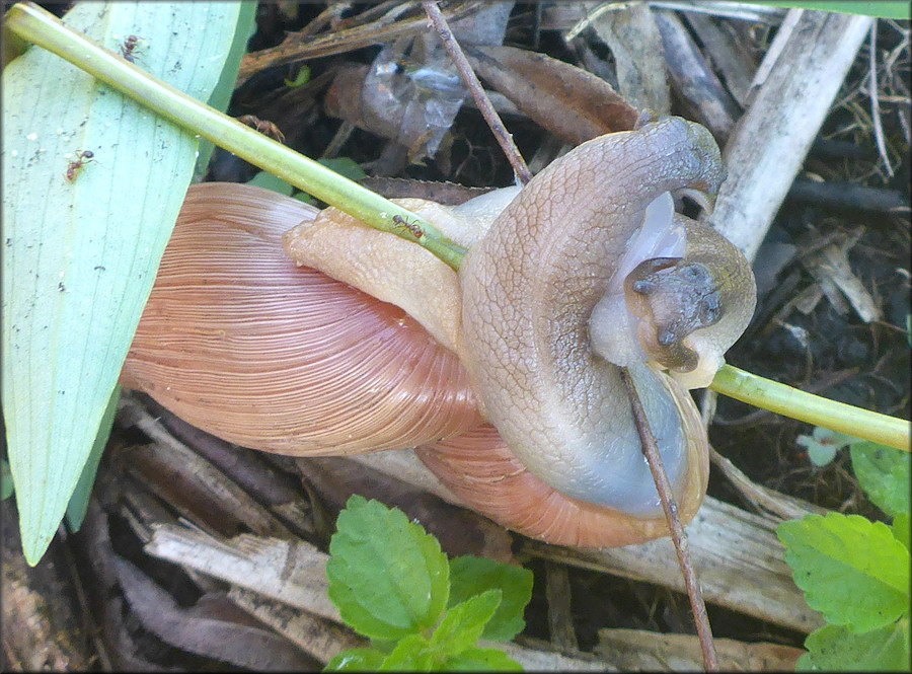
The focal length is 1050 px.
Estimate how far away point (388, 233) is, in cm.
10.7
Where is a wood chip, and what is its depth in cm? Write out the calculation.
Location: (783, 120)
Opposite edges: (729, 239), (832, 14)
Span in pixels = √((832 − 729)² + (239 − 14)²) = 247 px
True span ≈ 3.1 cm
Distance from the camera = focal length × true span / span in pixels = 1050 × 3.1 / 247 = 13.2 cm
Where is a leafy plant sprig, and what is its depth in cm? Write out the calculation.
Location: (420, 597)
Opposite edges: (330, 552), (521, 668)
Span in pixels = √((521 − 330)² + (668 − 552)²) = 223 px
True span ≈ 2.1 cm
Distance from the camera = focal length × true span / span in pixels = 1050 × 2.1 / 223 = 9.9 cm
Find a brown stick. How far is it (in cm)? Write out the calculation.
Location: (673, 523)
Opposite edges: (624, 368), (715, 669)
Span in pixels = √((715 − 624)² + (669 − 368)²) = 314 px
True span ≈ 2.9 cm
Distance from the camera = focal length × true span / span in pixels = 1050 × 2.9 / 314 = 9.7 cm
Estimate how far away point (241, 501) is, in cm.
13.5
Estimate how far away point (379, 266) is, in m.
0.108
